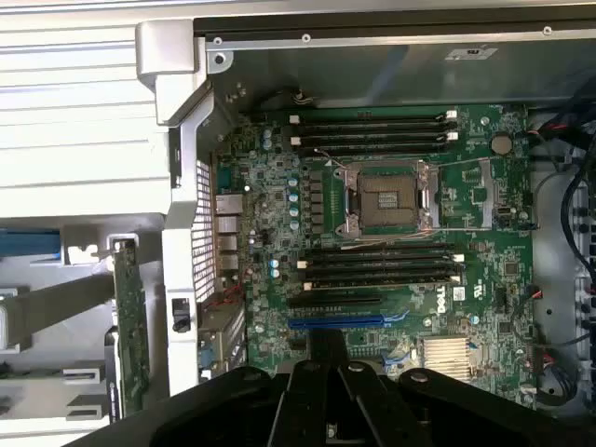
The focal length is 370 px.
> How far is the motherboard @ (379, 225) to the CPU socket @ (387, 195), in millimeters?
The 3D distance between the motherboard @ (379, 225) and the CPU socket @ (387, 195) comes to 31 mm.
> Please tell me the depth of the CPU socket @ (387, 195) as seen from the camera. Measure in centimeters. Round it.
Measured from the camera, the CPU socket @ (387, 195) is 35 cm away.
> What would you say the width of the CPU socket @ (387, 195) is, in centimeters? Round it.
The CPU socket @ (387, 195) is roughly 8 cm across.
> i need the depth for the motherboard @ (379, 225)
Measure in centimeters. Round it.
The motherboard @ (379, 225) appears at a camera distance of 35 cm.
